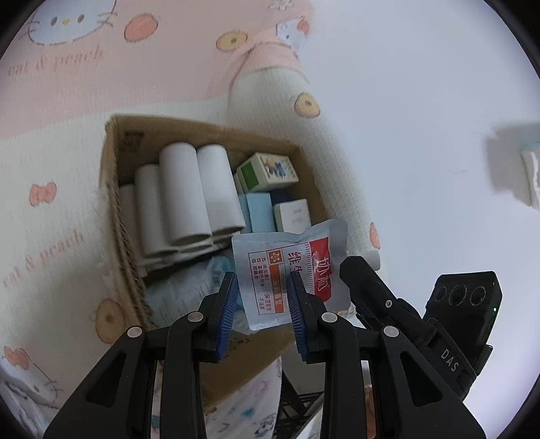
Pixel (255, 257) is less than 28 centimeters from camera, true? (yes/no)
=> yes
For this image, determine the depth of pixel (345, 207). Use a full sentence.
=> Looking through the camera, pixel (345, 207) is about 31.5 centimeters away.
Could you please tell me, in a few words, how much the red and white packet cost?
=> Sorry, I can't tell its price.
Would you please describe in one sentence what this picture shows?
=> A black gripper holds a red and white packet over an open brown bin containing white rolls, small boxes and clear plastic, with pale patterned fabric around it.
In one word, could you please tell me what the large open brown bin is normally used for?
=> Storage
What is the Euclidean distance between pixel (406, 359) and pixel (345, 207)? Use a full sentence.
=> distance from pixel (406, 359) to pixel (345, 207) is roughly 28.6 centimeters
